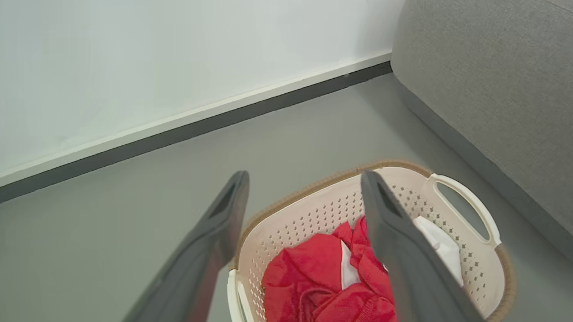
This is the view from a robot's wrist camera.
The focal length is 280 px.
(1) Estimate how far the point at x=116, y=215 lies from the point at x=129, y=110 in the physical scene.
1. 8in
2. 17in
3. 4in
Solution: 1
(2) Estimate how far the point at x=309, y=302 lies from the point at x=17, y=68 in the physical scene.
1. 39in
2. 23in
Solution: 2
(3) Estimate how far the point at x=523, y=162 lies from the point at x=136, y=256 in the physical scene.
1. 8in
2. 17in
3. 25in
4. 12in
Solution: 3
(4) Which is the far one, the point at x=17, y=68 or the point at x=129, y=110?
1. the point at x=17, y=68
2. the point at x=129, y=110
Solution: 2
